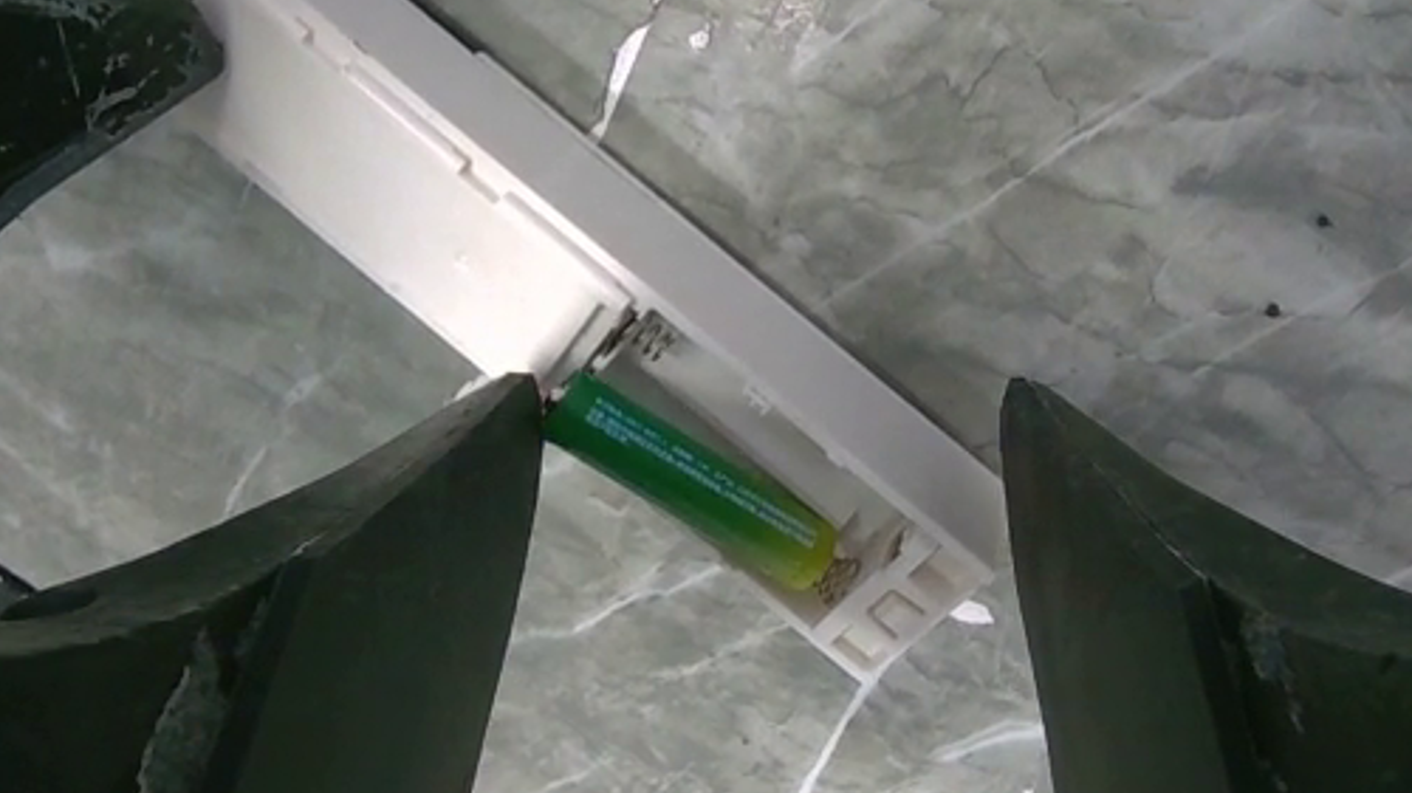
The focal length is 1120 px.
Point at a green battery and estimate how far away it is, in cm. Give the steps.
Position in the image: (741, 509)
Endpoints: (563, 396), (831, 569)
Span in pixels = √((831 - 563)² + (569 - 396)²) = 319 px
Actual span ≈ 4.3 cm
Distance from the camera = focal length × actual span / span in pixels = 1120 × 4.3 / 319 = 15.1 cm
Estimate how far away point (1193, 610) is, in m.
0.074
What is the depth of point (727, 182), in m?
0.158
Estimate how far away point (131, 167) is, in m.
0.190
